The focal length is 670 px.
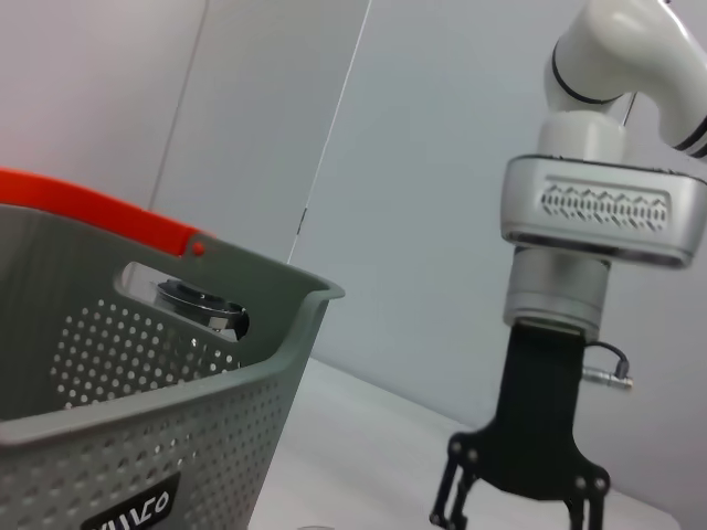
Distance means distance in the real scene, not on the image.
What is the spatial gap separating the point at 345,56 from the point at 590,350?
53.5 centimetres

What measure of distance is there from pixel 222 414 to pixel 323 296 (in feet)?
0.287

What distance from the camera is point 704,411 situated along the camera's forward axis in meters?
0.843

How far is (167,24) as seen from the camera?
60.2cm

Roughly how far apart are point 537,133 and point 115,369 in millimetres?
655

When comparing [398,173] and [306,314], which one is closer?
[306,314]

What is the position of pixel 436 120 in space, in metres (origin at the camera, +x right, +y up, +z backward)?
(0.129, 0.213, -0.963)

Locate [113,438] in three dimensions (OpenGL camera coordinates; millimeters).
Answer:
(-82, -60, -240)

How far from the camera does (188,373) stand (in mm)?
469

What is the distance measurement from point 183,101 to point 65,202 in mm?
209

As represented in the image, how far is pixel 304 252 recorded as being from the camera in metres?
1.033

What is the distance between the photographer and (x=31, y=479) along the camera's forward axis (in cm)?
21.1

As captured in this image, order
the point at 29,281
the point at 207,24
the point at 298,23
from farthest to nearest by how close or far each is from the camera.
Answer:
the point at 298,23 → the point at 207,24 → the point at 29,281

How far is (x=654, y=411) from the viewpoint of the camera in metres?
0.862

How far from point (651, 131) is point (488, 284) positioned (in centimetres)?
28.3

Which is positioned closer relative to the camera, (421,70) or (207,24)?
(207,24)

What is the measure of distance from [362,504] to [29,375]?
29.3 cm

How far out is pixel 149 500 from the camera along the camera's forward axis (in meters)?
0.275

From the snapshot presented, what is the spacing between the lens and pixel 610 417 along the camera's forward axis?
88.0cm

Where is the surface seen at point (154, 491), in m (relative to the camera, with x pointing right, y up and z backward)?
(-0.078, -0.091, -0.277)

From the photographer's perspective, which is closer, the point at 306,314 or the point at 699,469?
the point at 306,314

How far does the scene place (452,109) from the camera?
956 mm

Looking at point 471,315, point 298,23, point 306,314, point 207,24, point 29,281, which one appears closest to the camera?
point 306,314
